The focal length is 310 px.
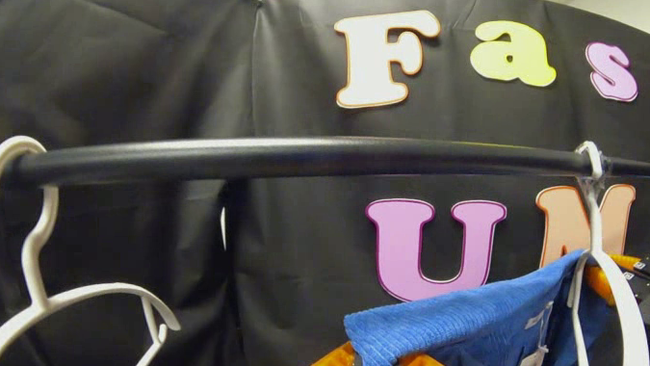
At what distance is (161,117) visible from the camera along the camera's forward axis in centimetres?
52.9

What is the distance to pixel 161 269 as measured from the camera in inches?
21.48

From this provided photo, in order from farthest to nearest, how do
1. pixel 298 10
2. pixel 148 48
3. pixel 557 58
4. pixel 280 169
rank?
pixel 298 10
pixel 557 58
pixel 148 48
pixel 280 169

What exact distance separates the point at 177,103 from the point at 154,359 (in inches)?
22.63

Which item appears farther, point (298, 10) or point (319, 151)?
point (298, 10)

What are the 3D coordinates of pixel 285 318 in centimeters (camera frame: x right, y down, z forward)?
(-10.8, 37.2, 68.7)

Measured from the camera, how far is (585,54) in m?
0.538

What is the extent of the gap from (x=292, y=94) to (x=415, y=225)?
445mm

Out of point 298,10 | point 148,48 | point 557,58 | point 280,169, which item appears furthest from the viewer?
point 298,10

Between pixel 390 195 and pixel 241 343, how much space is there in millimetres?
591

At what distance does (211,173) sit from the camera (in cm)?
10.5

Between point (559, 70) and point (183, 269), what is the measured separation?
3.409 ft

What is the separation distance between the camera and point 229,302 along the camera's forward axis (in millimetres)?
706

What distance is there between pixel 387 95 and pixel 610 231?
680 millimetres

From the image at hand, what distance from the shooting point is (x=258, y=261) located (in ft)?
2.310

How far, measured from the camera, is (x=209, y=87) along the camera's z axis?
24.92 inches

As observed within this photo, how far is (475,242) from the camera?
0.593 metres

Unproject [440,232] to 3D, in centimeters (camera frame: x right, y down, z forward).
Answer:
(24.7, 12.1, 61.9)

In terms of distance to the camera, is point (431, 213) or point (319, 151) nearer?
point (319, 151)

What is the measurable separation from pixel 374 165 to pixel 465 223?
568 mm

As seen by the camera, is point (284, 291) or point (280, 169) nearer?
point (280, 169)

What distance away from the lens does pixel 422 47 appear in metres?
0.638

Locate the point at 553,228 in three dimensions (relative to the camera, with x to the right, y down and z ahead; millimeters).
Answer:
(502, 110, 539)
